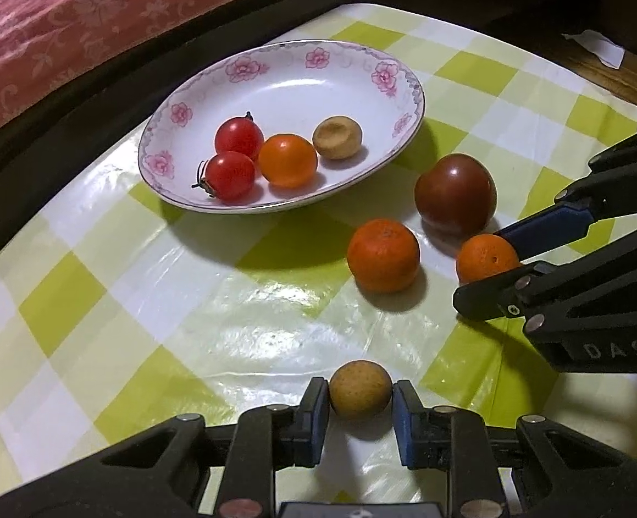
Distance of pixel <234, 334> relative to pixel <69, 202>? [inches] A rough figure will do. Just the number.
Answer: 7
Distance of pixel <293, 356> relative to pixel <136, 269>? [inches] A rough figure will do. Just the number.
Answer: 4
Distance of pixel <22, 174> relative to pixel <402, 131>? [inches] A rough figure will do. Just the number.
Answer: 11
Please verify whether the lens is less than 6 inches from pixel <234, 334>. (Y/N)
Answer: N
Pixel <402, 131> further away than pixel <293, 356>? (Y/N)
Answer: Y
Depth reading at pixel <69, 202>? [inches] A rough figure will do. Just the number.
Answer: 10
